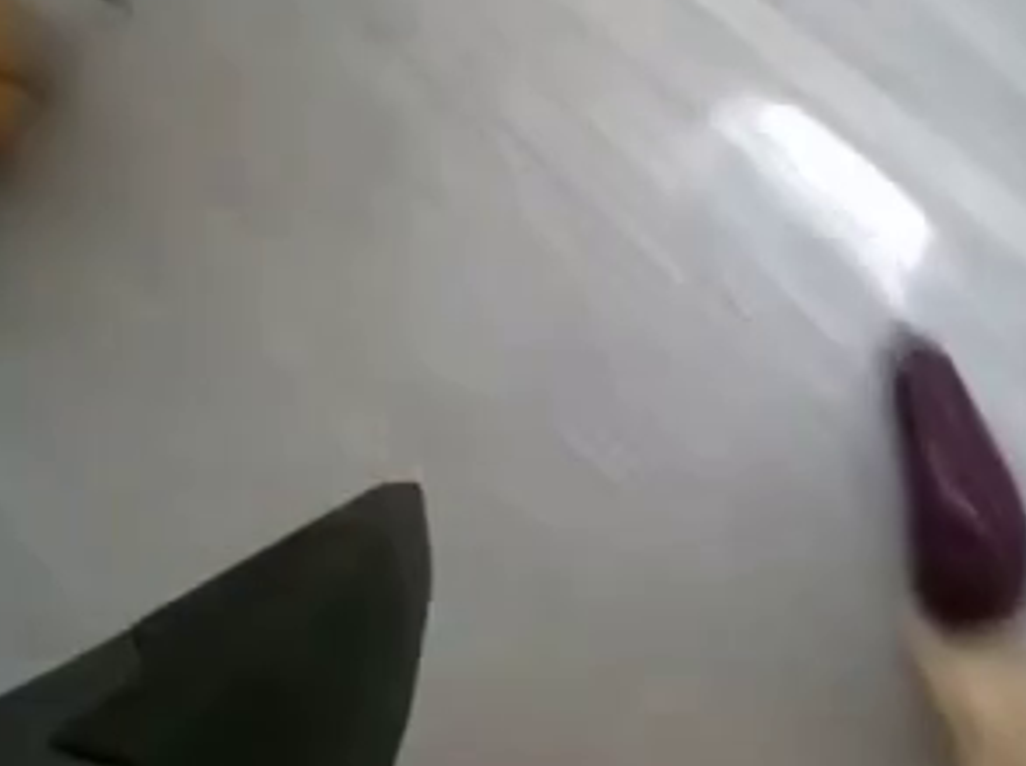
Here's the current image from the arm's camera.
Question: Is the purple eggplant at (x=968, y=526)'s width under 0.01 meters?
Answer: no

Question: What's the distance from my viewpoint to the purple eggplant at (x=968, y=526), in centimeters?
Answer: 21.9 centimeters.

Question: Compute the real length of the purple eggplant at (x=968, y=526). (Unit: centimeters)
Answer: Around 5.3 centimeters long.

